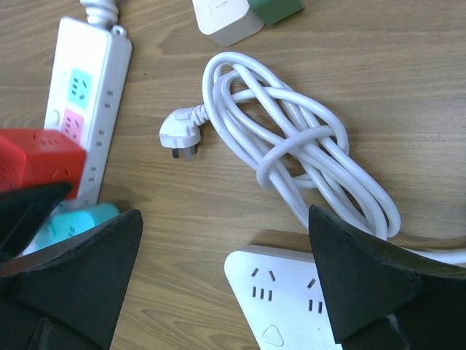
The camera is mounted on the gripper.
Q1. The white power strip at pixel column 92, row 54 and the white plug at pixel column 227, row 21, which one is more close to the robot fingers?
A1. the white plug

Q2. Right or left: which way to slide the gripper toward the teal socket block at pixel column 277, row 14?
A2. right

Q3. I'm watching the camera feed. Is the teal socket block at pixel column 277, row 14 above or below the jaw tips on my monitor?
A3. above

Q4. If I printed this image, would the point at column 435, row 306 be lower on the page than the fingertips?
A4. yes

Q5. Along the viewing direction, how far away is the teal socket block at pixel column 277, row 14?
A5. 20.1 cm

